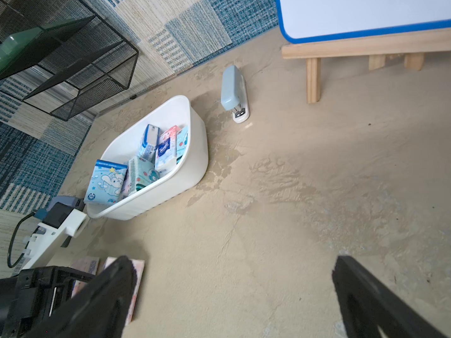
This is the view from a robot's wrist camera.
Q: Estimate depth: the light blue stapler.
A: 0.332 metres
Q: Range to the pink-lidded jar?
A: No pink-lidded jar in view
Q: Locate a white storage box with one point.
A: <197, 157>
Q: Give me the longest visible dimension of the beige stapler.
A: Not in the image
